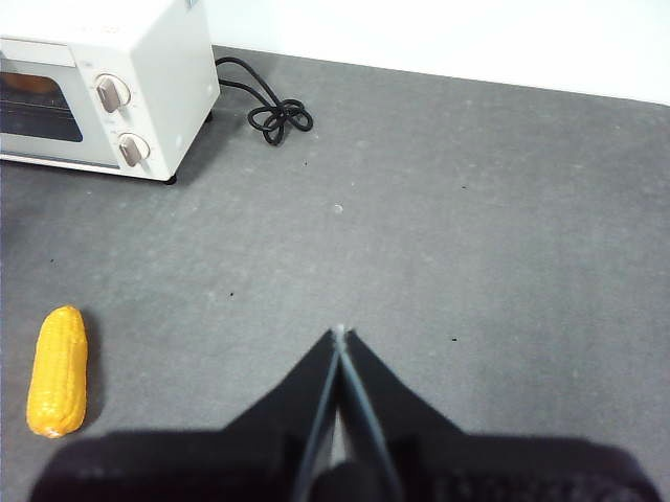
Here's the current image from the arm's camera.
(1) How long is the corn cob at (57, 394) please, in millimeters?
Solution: 122 millimeters
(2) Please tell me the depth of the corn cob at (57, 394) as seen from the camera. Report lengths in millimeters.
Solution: 406 millimeters
